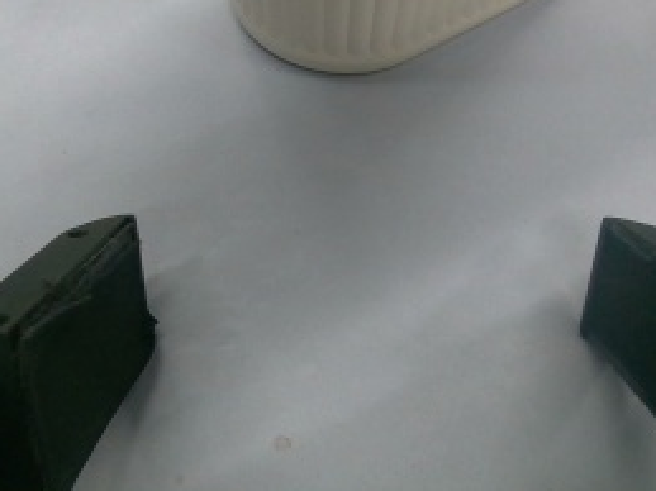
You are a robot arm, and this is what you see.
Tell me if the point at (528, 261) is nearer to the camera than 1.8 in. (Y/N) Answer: N
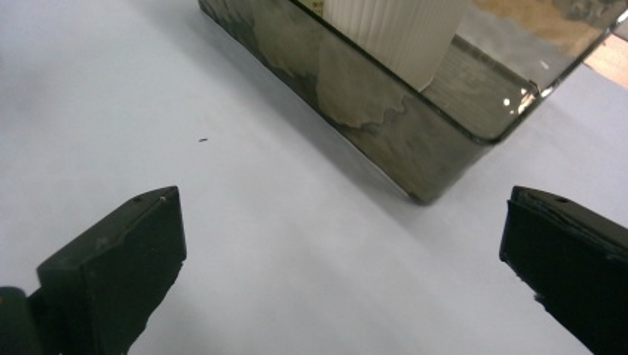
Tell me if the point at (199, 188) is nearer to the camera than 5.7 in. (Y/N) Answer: N
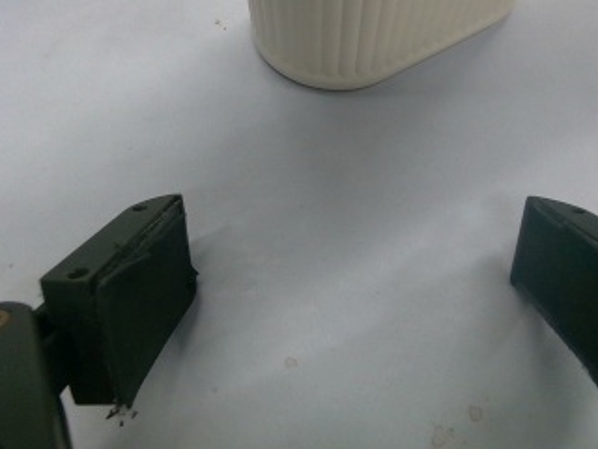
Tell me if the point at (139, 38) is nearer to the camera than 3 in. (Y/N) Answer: N
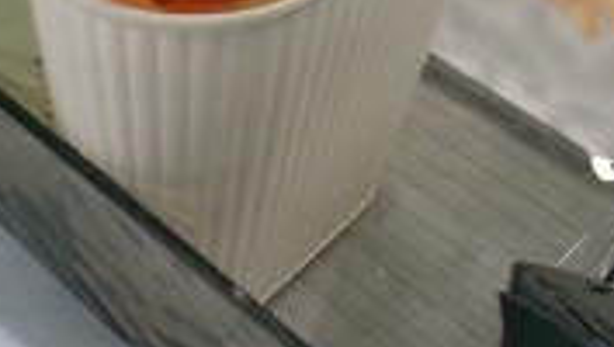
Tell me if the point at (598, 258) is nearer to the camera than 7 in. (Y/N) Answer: N
